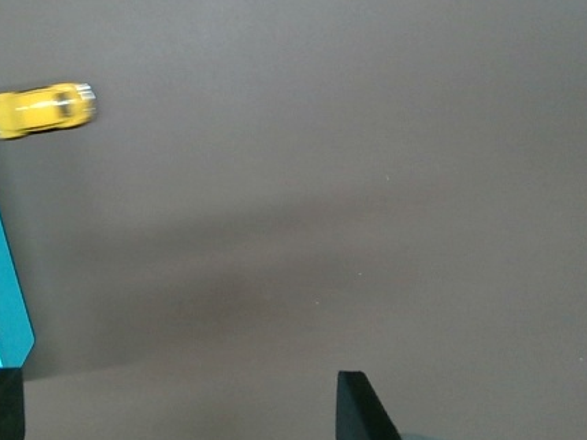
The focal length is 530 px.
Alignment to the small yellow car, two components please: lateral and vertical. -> The sideways and vertical offset from the gripper's axis to the small yellow car is 15.4 centimeters left and 10.4 centimeters up.
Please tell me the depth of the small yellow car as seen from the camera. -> From where the picture was taken, the small yellow car is about 54.8 centimeters away.
